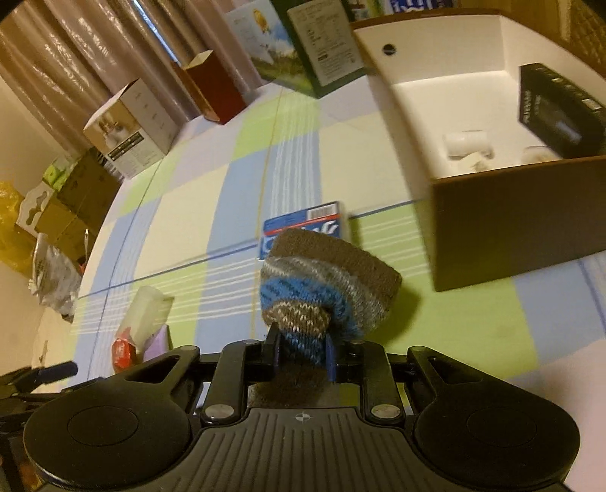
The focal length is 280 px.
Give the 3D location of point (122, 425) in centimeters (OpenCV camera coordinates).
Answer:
(-3.9, 3.5, 4.4)

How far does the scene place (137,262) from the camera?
378mm

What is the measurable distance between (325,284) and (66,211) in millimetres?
1222

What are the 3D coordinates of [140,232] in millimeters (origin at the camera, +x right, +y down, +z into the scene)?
(-268, -49, 416)

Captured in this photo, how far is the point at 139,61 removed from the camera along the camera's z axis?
0.967 meters

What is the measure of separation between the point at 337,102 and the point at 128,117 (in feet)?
1.356

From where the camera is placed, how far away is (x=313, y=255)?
0.138 m

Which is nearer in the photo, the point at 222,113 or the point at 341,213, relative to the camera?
the point at 341,213

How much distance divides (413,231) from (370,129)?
0.168 m

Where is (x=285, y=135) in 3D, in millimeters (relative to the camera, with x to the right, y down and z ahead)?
(-25, -187, 389)

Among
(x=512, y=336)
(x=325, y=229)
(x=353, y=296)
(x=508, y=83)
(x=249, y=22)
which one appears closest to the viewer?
(x=353, y=296)

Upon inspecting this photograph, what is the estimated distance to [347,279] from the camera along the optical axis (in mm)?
131

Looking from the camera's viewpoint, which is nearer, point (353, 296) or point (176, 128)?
point (353, 296)

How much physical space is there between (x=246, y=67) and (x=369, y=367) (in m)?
1.466

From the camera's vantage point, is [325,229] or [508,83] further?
[508,83]

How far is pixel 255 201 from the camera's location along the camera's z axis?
332 mm

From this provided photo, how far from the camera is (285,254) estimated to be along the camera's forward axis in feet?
0.469

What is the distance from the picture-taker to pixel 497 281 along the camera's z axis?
0.179 metres

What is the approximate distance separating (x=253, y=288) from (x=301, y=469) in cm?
23.1

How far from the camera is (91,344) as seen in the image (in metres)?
0.333

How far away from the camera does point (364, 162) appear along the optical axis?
0.972 feet

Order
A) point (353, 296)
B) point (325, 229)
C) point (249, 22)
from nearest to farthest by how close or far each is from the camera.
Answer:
1. point (353, 296)
2. point (325, 229)
3. point (249, 22)

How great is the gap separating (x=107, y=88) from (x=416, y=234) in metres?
1.654
